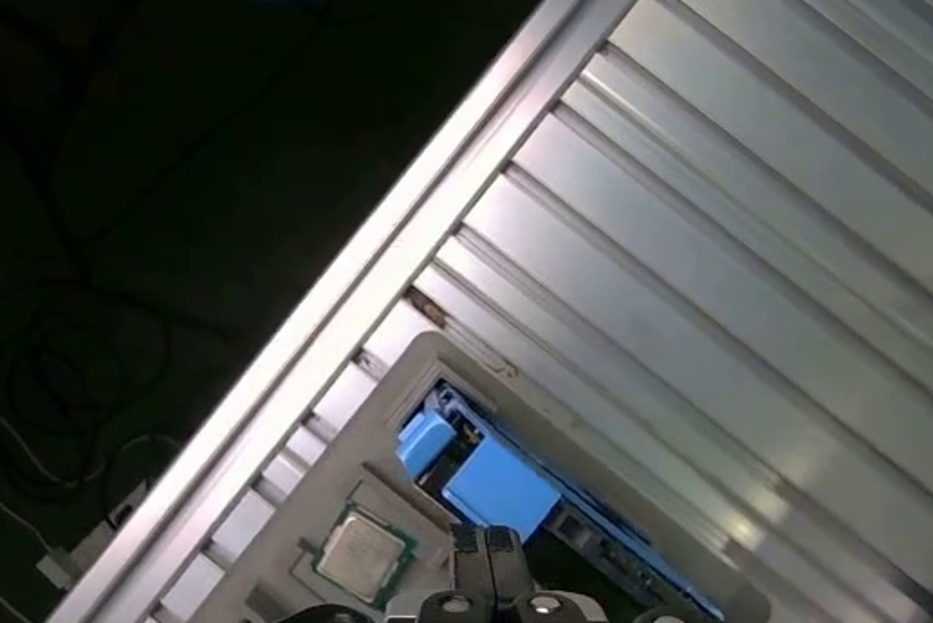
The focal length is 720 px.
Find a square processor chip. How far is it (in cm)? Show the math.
Pixel: (365, 551)
Opposite edges: (329, 536), (399, 577)
Apparent size = sqrt((399 - 329)**2 + (577 - 536)**2) = 81 px
True size ~ 3.8 cm
Distance = focal length * true size / apparent size = 720 * 3.8 / 81 = 33.8 cm
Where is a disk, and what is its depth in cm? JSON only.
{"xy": [475, 477], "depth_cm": 19.4}
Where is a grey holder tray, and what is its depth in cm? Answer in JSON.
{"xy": [401, 385], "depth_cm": 34.3}
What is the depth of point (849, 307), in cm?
35.6
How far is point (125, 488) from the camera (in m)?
1.173
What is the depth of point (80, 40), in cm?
118.7
